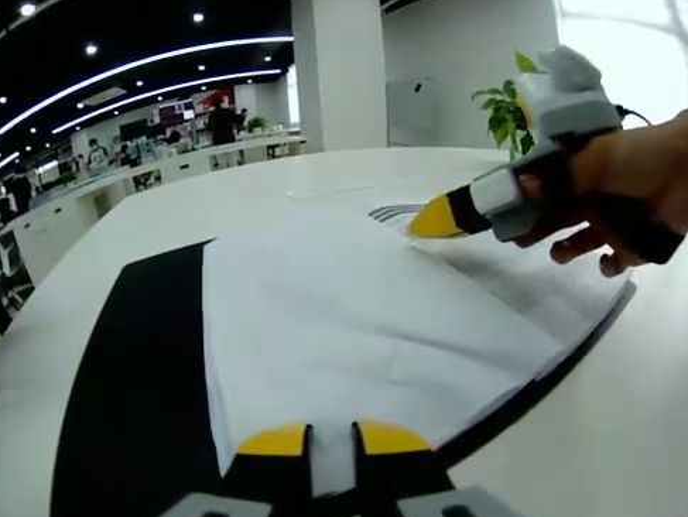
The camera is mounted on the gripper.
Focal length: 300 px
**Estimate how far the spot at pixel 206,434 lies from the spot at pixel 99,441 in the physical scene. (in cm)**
7 cm

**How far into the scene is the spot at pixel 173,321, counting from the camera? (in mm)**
191 mm

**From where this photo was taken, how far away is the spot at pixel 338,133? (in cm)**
271 cm

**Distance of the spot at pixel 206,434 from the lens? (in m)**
0.11 m

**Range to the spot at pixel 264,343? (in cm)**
17 cm

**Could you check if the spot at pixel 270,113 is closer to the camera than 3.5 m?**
no

